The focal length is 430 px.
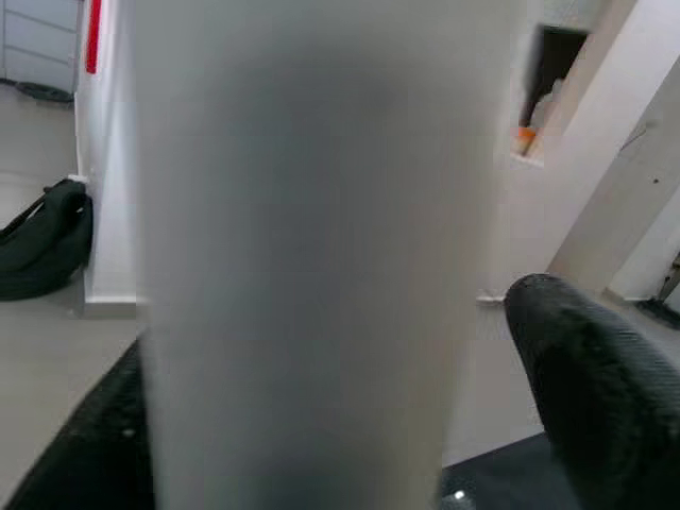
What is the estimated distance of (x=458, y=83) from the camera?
7.1 centimetres

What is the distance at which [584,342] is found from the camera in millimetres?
68

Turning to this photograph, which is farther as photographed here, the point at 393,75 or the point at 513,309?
the point at 513,309

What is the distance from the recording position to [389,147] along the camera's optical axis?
0.138 ft

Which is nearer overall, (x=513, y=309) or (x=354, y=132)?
(x=354, y=132)

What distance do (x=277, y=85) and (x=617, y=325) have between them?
0.07m

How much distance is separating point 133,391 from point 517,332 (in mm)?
71

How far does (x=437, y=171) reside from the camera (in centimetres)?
4.8

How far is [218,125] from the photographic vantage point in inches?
1.57

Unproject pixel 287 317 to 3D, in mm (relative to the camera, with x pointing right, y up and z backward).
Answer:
(-5, -6, -46)

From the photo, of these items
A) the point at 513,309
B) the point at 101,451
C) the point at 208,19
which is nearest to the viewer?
the point at 208,19

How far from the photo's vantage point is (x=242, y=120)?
4.0 cm

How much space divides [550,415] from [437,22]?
0.06 meters

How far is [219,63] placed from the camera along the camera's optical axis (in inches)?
1.52

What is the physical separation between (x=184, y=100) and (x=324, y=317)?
25 mm

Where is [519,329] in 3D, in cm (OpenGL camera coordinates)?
(3.7, -1.5, -8.8)

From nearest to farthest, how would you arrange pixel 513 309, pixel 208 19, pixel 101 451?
pixel 208 19 → pixel 101 451 → pixel 513 309

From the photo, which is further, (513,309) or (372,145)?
(513,309)

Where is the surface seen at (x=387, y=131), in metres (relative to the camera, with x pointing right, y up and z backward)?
(0.005, 0.012, -0.042)

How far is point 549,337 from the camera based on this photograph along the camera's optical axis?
7.6 centimetres

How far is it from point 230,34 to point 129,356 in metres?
0.04

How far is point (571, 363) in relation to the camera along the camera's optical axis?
0.228ft
